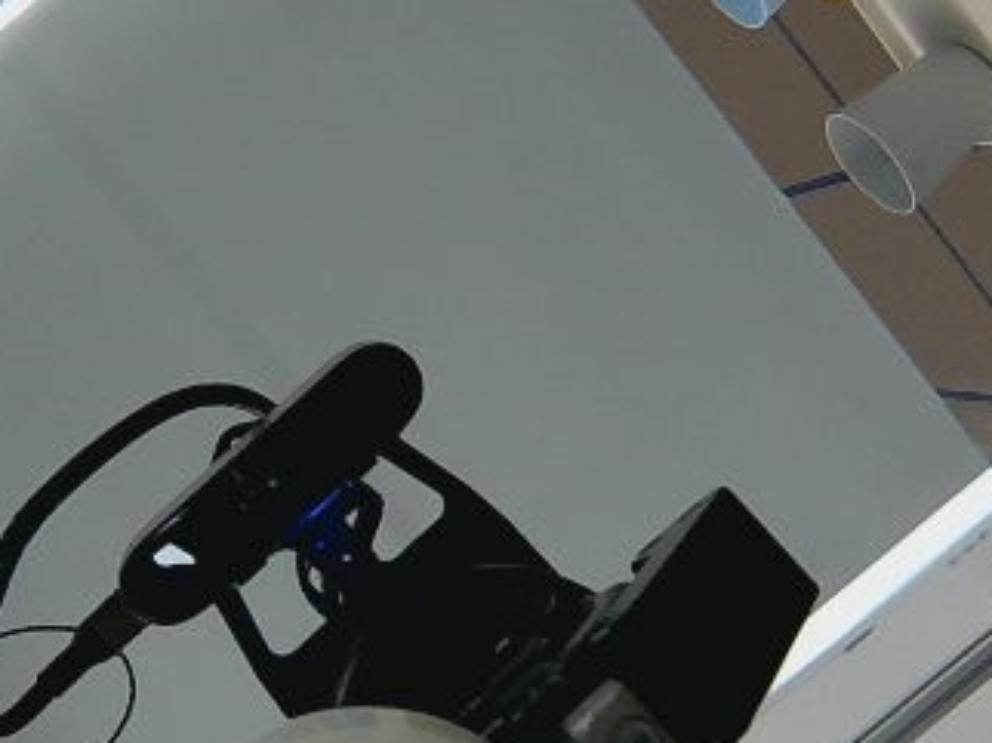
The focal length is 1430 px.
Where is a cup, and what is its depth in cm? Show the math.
Position in the image: (916, 124)
Endpoints: (853, 181), (977, 57)
Span in pixels = √((977 − 853)² + (181 − 57)²) = 175 px
True span ≈ 10.2 cm
Depth = focal length × true span ÷ span in pixels = 1430 × 10.2 ÷ 175 = 83.3 cm
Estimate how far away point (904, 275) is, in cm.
120.3
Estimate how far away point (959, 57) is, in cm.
85.3
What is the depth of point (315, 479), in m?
0.325
